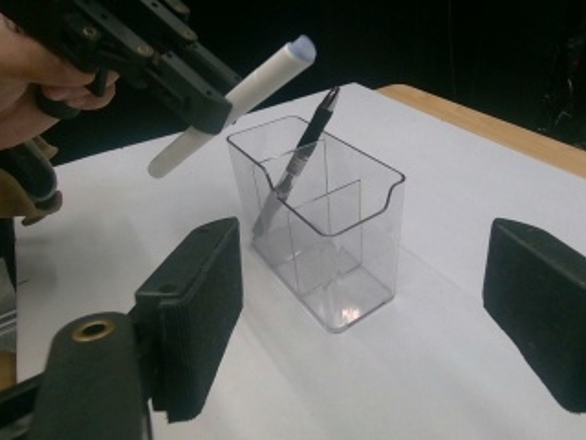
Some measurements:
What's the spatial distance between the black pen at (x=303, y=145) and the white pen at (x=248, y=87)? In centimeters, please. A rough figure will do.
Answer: Roughly 10 cm
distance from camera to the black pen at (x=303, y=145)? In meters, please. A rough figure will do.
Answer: Roughly 0.29 m
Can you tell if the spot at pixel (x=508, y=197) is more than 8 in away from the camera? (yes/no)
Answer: Yes
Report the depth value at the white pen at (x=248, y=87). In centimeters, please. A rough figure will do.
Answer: Roughly 20 cm
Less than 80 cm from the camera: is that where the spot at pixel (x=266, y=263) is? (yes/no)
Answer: Yes
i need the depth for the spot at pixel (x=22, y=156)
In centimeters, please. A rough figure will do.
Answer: Roughly 30 cm
